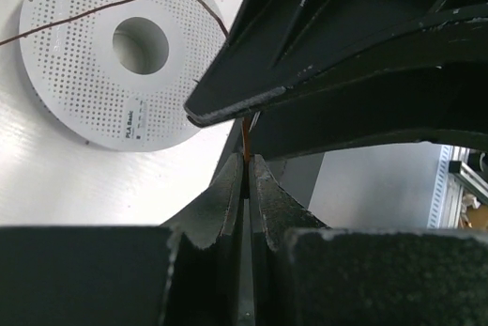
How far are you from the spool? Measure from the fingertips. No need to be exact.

Approx. 22 cm

